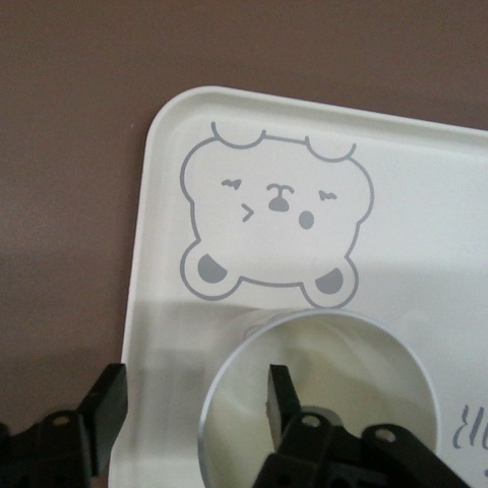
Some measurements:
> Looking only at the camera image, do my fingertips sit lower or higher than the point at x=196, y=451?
The fingertips are higher in the camera image.
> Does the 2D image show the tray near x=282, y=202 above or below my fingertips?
In the 2D image, the tray near x=282, y=202 is above the fingertips.
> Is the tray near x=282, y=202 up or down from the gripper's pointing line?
It's up.
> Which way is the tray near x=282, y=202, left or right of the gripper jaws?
I'd say right.
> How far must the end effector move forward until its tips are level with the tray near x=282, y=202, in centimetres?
About 4.9cm.
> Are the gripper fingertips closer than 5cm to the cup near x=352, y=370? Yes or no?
No
